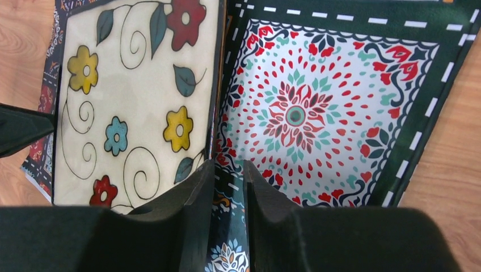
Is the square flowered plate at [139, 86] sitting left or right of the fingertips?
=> Left.
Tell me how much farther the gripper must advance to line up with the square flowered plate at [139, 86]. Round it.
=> Approx. 8 cm.
